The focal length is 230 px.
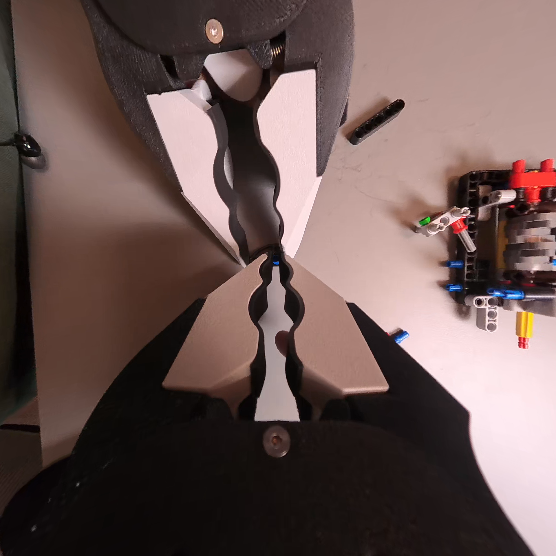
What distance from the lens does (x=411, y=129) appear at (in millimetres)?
162

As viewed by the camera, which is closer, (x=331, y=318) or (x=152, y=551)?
(x=152, y=551)

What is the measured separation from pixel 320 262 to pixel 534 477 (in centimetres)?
21.4

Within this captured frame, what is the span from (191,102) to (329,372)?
0.115m

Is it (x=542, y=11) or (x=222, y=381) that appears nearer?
(x=222, y=381)

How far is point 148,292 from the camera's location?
0.573ft

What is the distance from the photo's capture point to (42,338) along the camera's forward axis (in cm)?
17.9

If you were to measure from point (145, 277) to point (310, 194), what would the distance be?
0.442ft

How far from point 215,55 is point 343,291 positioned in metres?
0.144

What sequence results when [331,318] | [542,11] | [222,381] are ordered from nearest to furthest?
[222,381], [331,318], [542,11]

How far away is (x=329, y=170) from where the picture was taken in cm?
16.6

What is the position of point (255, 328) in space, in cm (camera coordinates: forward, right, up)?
(8.2, -0.8, -1.8)

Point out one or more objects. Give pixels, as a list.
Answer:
- blue pin [275,262]

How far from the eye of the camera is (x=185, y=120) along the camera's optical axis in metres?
0.100

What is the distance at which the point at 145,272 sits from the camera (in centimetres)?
17.4

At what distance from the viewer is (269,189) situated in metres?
0.168

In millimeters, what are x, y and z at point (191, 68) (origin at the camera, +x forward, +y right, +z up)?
(89, -33, 80)

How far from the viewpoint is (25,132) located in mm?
175
